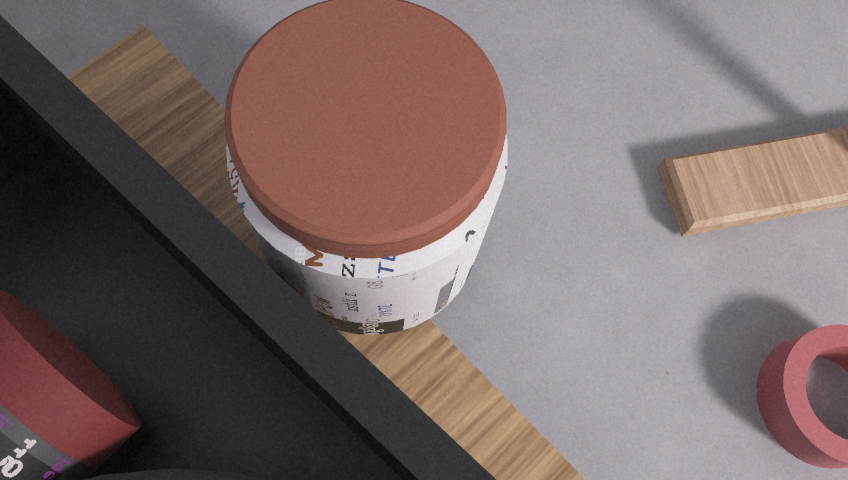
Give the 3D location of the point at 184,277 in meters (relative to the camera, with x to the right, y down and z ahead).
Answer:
(-0.086, 0.014, 0.262)

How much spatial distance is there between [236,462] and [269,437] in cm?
1.3

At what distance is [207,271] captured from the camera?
0.619ft

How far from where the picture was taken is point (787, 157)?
0.282m

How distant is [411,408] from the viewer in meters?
0.180

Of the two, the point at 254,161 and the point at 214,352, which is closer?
the point at 254,161

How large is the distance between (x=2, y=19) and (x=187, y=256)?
0.094 metres

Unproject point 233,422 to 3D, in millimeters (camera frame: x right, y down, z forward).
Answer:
(-65, 62, 246)

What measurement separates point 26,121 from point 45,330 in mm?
80

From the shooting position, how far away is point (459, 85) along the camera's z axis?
189 millimetres

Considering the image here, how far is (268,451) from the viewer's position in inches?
9.57

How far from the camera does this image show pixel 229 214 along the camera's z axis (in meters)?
0.274

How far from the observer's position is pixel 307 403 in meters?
0.249

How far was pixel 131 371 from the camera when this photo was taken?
0.250 metres

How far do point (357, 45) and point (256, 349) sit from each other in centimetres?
11.7

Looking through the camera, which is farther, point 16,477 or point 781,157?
point 781,157

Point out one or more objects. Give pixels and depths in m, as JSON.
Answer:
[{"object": "jar", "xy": [368, 158], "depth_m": 0.180}]

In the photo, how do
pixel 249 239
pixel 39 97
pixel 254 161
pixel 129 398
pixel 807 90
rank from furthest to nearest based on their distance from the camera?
1. pixel 807 90
2. pixel 249 239
3. pixel 129 398
4. pixel 39 97
5. pixel 254 161
